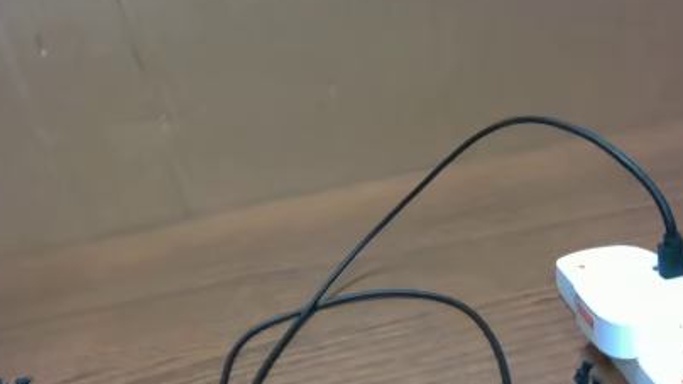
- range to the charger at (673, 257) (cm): 29.1
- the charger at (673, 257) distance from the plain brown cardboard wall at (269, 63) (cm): 41.8
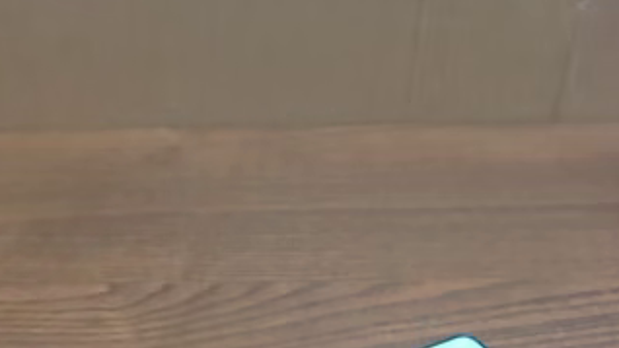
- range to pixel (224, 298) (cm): 38.7
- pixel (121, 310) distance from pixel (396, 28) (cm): 37.2
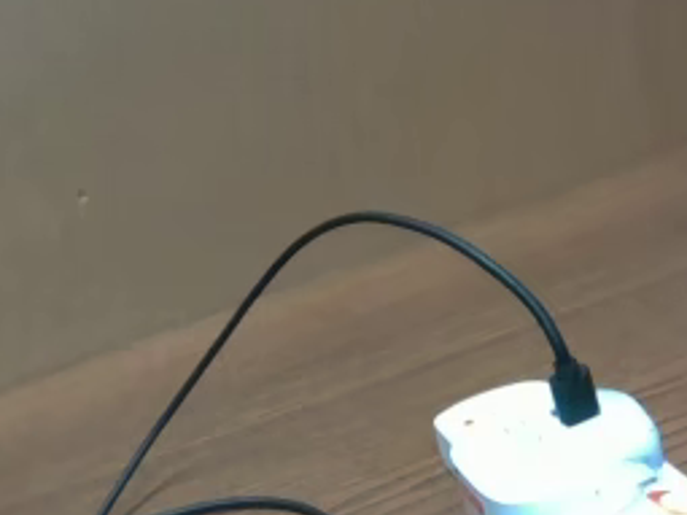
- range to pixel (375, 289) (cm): 60.5
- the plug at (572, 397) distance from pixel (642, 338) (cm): 17.5
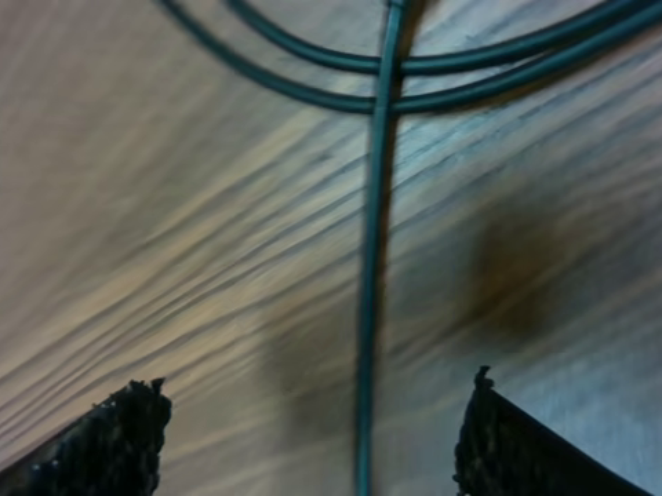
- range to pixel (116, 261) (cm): 15.9
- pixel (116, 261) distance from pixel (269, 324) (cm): 6.3
